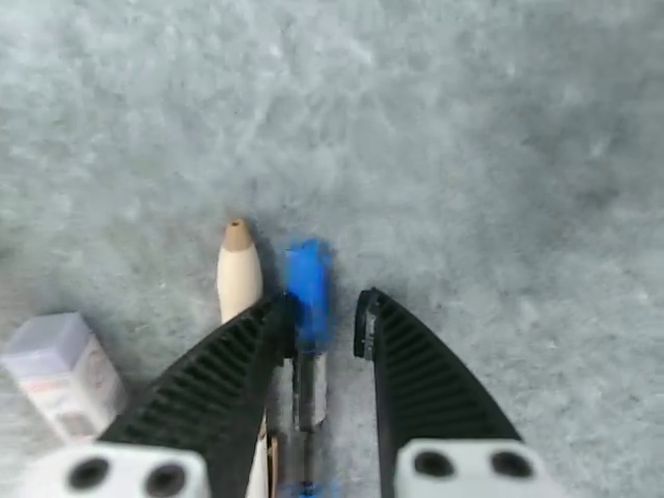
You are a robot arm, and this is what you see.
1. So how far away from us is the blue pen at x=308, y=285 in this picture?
11.4 centimeters
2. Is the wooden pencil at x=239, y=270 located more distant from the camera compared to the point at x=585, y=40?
yes
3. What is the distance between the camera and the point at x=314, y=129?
9.7 centimeters
